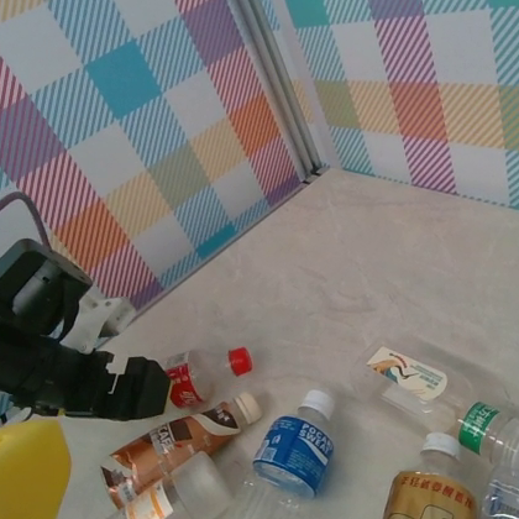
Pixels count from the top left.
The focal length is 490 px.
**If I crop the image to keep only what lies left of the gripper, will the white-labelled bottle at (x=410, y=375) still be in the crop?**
No.

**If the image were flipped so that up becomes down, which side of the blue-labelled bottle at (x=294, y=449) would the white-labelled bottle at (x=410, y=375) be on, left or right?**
Right.

